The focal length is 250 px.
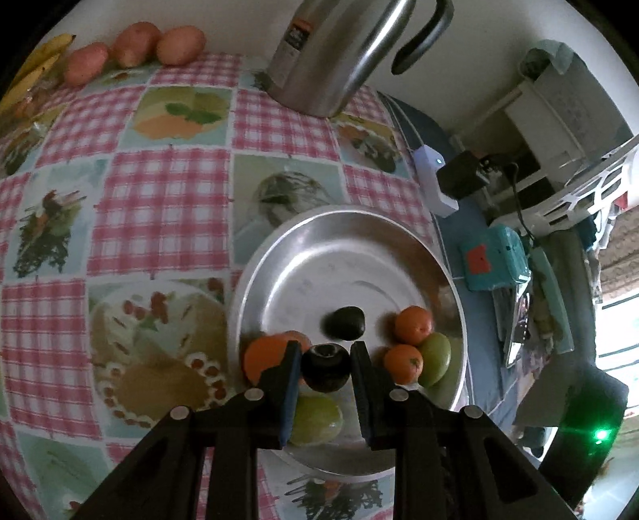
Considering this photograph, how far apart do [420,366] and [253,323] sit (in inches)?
5.57

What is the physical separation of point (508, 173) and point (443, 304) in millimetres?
475

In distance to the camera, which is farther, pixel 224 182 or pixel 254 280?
pixel 224 182

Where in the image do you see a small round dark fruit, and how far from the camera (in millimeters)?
[326, 367], 111 millimeters

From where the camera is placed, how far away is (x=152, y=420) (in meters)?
0.12

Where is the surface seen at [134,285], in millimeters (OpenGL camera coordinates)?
(-136, -15, -144)

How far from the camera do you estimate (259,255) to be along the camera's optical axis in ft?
0.53

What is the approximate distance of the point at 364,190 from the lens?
10.77 inches

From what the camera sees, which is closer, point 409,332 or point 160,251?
point 160,251

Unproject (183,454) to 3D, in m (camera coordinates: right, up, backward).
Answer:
(-0.039, -0.054, -0.046)

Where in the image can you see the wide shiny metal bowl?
(277, 256)

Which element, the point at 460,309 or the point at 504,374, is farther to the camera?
the point at 504,374

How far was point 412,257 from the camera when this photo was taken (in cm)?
24.5

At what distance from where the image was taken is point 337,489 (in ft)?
0.47

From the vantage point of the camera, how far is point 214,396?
0.14 meters

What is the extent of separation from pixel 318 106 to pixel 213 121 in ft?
0.44

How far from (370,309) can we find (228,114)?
0.26 m

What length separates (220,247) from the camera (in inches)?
7.21

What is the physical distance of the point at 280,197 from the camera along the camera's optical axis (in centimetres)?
22.2
